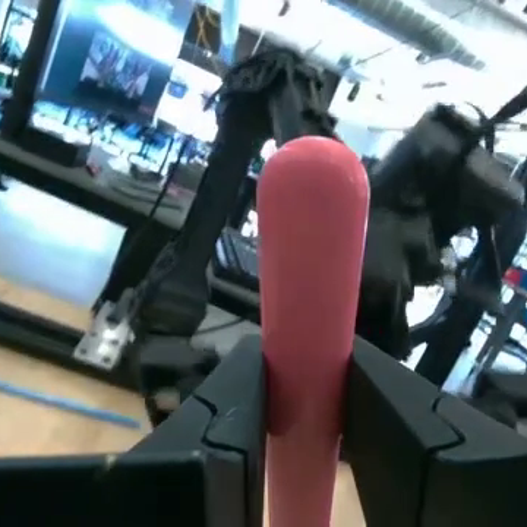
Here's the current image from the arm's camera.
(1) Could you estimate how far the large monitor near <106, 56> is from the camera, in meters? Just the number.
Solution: 1.082
